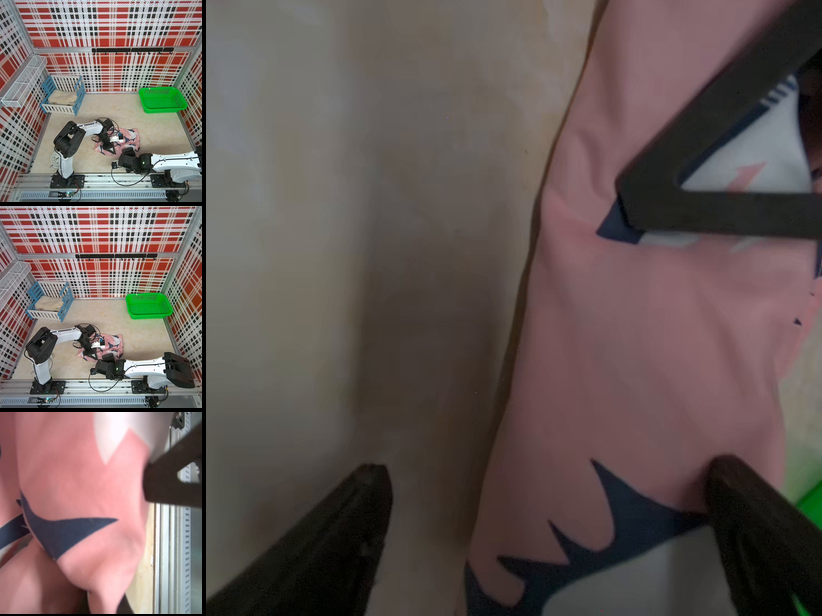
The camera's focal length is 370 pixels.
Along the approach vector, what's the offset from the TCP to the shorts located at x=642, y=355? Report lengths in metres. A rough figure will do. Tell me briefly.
Estimated 0.02m.

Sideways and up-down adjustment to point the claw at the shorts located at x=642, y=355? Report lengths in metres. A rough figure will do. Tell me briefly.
Correction is 0.03m right and 0.03m up.

